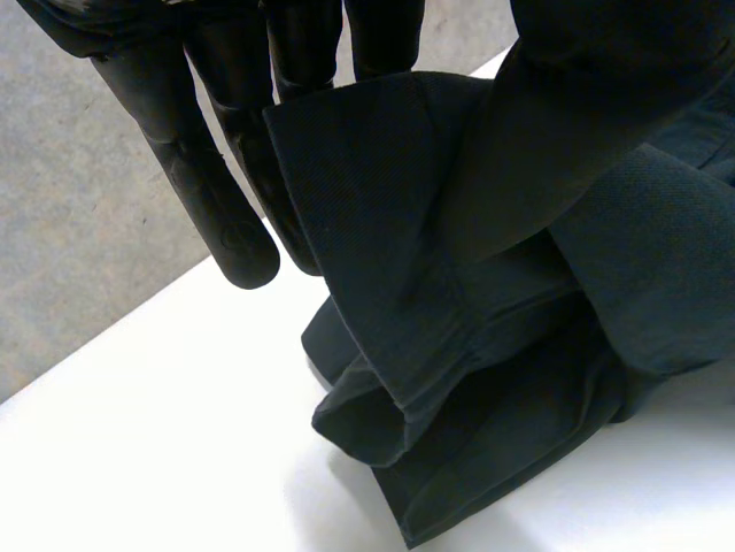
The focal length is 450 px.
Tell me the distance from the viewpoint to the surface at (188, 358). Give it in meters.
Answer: About 0.498 meters.
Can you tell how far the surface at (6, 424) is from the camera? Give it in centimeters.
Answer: About 56.9 centimeters.
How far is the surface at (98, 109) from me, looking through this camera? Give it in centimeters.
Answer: About 59.8 centimeters.
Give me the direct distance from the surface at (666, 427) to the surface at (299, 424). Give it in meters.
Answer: About 0.241 meters.
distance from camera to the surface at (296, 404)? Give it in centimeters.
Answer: About 36.6 centimeters.
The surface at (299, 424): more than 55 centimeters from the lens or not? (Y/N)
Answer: N.
